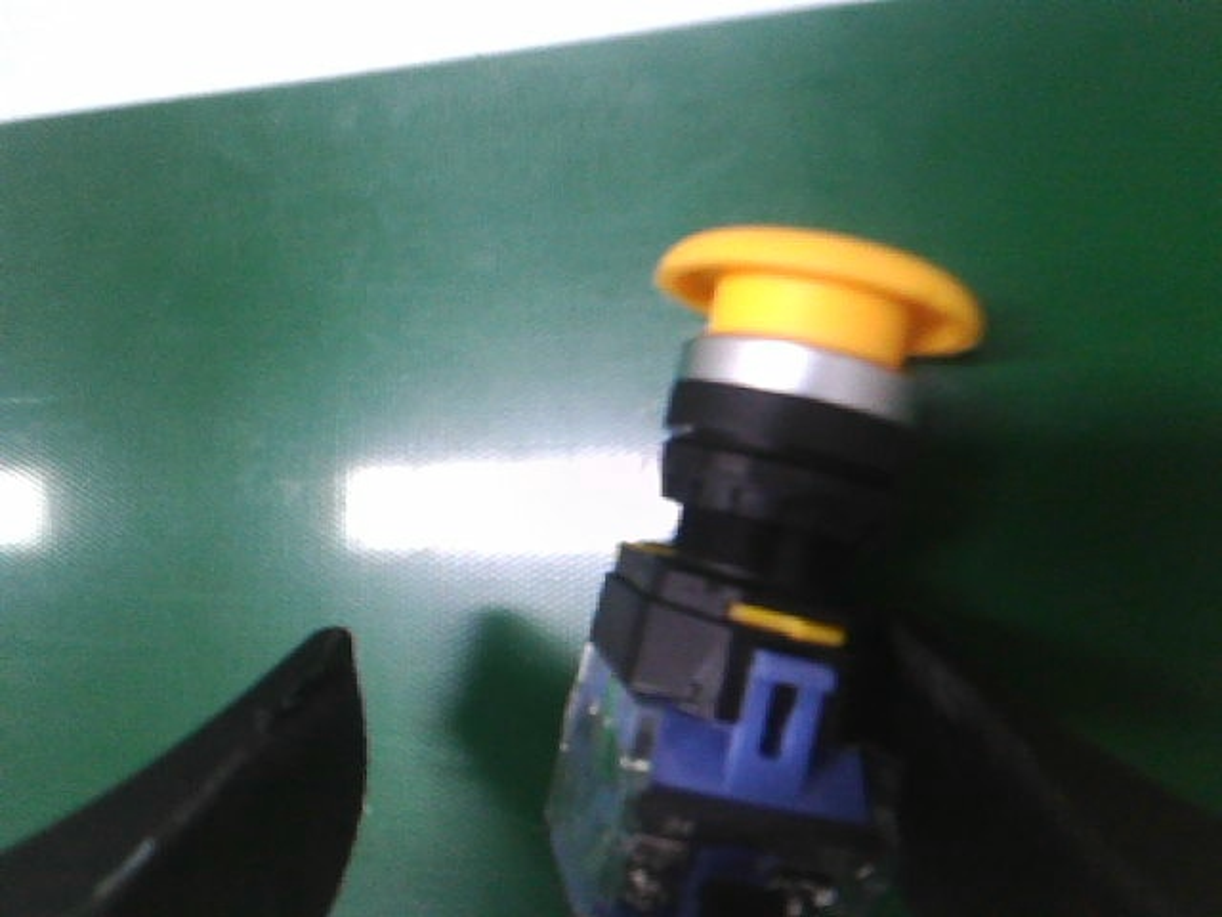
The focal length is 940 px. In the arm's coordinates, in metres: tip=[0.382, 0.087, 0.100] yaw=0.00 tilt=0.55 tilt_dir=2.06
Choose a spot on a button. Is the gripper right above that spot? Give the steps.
Button: pixel (764, 612)
Going straight down, the gripper lands at: (628, 694)
Gap right in the picture ≈ 0.020 m
Gap up in the picture ≈ 0.011 m
Picture right, in the arm's axes = (cos(yaw), sin(yaw)) = (cos(0.00), sin(0.00)) = (1.000, 0.000)
Picture up, in the arm's axes = (-sin(yaw), cos(yaw)) = (0.000, 1.000)
Move = gap right × picture right + gap up × picture up = 0.020 × (1.000, 0.000) + 0.011 × (0.000, 1.000) = (0.020, 0.011) m
Target = tip + move = (0.382, 0.087) + (0.020, 0.011) = (0.402, 0.098) m
Distance to move = √(0.020² + 0.011²) = 0.023 m
Lined up (within 0.02 m)? 0.023 ≥ 0.02, so no
